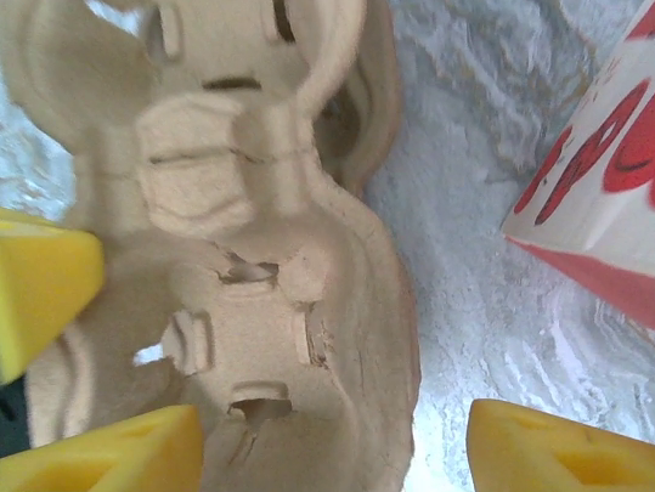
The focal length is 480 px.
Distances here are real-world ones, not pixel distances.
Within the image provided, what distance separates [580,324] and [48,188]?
288 mm

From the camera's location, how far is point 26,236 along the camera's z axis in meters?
0.107

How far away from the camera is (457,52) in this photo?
219mm

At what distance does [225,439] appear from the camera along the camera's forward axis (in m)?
0.152

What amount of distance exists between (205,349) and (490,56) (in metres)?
0.177

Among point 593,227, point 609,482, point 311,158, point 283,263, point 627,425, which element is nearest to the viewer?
point 609,482

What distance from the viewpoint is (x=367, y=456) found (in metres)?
0.119

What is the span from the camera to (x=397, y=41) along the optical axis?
0.737 feet

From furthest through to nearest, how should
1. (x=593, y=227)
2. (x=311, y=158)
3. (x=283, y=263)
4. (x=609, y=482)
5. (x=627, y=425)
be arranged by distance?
(x=627, y=425), (x=283, y=263), (x=311, y=158), (x=593, y=227), (x=609, y=482)

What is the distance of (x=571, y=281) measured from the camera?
0.212m

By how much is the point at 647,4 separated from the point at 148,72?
0.202 meters

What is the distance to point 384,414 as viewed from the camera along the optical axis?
0.117 meters

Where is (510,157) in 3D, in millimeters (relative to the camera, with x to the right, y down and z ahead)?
(84, -41, 216)

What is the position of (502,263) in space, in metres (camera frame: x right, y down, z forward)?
(0.081, 0.008, 0.219)

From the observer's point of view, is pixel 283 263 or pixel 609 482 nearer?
pixel 609 482

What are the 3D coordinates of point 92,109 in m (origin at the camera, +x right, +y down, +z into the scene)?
(-0.071, -0.041, 0.143)

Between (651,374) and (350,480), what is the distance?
6.35 inches

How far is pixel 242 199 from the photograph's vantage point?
12.6cm

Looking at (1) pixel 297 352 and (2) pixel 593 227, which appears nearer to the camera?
(2) pixel 593 227

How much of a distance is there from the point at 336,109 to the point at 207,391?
0.121m

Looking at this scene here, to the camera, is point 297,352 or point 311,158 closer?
point 311,158

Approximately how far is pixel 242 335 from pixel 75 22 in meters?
0.111

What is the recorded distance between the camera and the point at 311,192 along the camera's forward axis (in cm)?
12.7
